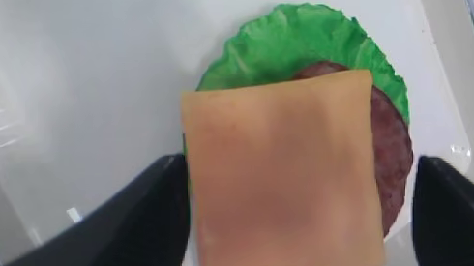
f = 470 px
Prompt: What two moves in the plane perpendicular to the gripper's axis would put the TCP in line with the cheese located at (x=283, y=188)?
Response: left: 0.6 cm and down: 2.9 cm

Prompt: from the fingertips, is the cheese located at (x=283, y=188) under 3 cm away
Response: no

